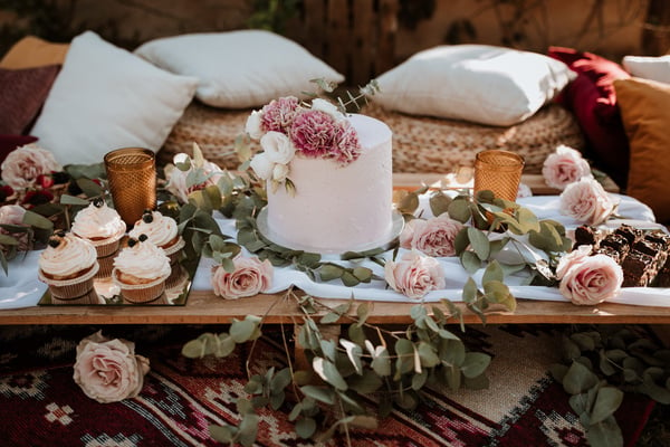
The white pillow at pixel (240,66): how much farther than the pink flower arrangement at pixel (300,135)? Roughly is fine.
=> Approximately 0.6 m
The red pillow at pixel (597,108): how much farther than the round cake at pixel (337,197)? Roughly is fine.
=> Approximately 0.4 m
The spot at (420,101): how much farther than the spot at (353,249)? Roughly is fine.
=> Approximately 0.5 m
